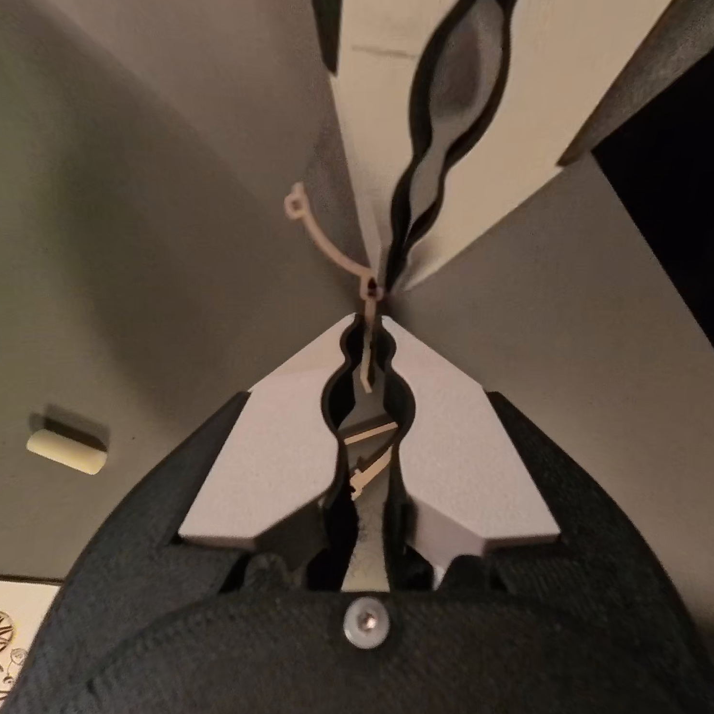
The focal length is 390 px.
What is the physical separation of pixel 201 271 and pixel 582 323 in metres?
0.151

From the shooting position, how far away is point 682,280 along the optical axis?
0.249 metres

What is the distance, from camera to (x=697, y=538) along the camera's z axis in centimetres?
15.8

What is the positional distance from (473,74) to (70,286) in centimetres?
17.5

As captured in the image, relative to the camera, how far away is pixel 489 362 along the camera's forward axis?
154 millimetres

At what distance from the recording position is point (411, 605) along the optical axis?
52 mm

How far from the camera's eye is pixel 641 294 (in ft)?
0.478

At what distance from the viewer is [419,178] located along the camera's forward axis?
146 millimetres

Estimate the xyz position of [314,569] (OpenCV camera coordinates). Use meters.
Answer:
(-0.018, 0.094, 0.172)

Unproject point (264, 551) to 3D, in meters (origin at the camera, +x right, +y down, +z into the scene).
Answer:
(-0.015, 0.032, 0.064)

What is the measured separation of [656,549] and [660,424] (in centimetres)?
5.5

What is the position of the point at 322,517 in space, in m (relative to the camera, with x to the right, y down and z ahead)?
(-0.006, 0.029, 0.069)

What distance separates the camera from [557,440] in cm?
15.6

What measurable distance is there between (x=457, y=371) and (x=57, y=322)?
16.1cm

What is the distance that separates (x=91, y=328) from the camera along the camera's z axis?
16.2cm

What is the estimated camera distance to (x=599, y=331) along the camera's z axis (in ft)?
0.488

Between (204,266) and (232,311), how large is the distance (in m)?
0.020
